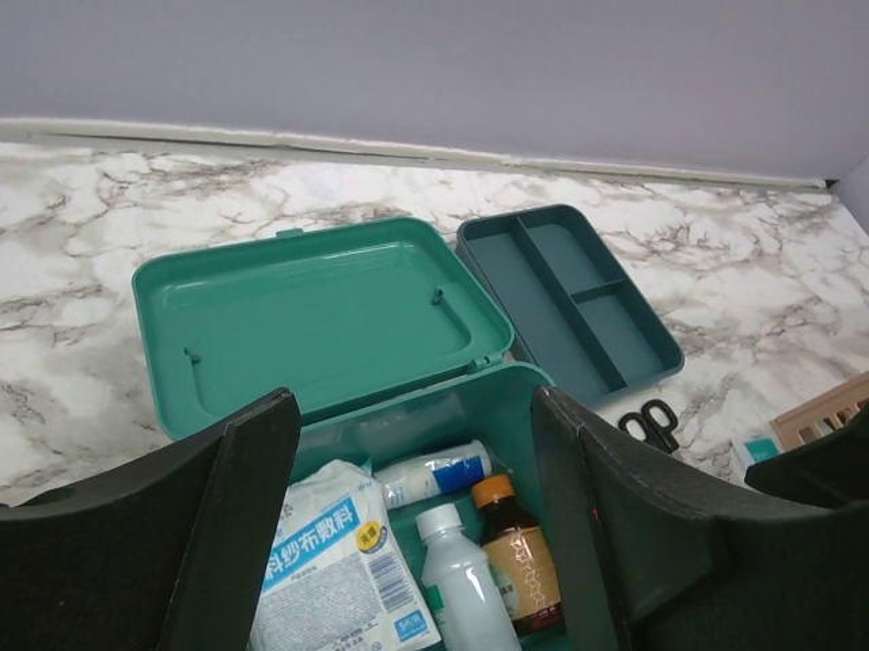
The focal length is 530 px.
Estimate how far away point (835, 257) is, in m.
0.695
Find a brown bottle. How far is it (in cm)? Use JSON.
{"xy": [523, 568], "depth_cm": 33.8}
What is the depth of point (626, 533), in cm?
7.8
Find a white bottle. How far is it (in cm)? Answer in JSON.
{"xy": [466, 602], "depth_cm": 32.1}
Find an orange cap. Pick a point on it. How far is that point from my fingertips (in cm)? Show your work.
Where the fingertips would meet: pixel (413, 398), depth ≈ 14.9 cm
Orange cap: pixel (493, 488), depth ≈ 37.1 cm
Forward = object depth − fingertip depth = 37.1 − 14.9 = 22.2 cm
Right of the fingertips ≈ 4.5 cm
Down from the fingertips ≈ 9.1 cm
Total distance = √(forward² + right² + down²) = √(22.2² + 4.5² + 9.1²) = 24.4 cm
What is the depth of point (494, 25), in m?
0.510
